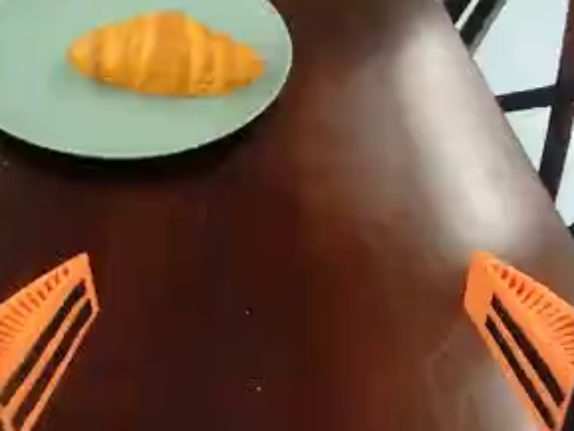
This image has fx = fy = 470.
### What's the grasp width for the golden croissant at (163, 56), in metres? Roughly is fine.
Looks like 0.06 metres.

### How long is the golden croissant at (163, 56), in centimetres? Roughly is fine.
Approximately 14 centimetres.

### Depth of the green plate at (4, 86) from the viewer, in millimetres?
It's 334 millimetres away.

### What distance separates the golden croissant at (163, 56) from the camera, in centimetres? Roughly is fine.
34 centimetres from the camera.

